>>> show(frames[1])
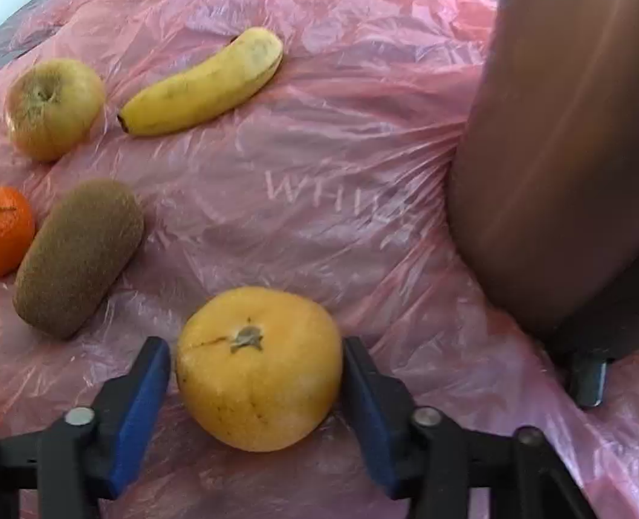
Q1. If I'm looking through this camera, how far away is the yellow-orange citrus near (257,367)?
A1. Estimated at 91mm.

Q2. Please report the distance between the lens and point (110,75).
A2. Maybe 202mm.

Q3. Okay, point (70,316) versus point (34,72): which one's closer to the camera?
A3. Point (70,316) is the nearer one.

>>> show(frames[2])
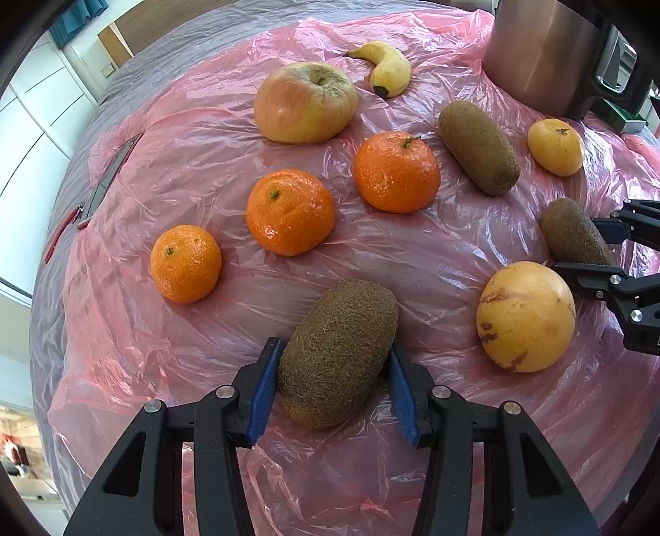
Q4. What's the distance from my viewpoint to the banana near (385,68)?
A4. Roughly 154mm.

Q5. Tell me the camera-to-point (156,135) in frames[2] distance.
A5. Its depth is about 197mm.

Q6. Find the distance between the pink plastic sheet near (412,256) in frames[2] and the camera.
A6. It's roughly 117mm from the lens.

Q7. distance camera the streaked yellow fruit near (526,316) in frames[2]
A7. Estimated at 75mm.

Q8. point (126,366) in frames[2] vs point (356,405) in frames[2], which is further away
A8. That's point (126,366) in frames[2].

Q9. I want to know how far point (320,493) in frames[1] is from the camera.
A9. Maybe 90mm.

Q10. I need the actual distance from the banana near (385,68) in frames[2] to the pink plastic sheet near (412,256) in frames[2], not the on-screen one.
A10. ~168mm

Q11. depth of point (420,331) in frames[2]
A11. The depth is 104mm.

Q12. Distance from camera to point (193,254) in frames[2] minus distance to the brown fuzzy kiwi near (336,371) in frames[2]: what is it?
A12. It's 29mm farther away.

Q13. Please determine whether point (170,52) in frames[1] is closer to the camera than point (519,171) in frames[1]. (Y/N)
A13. N

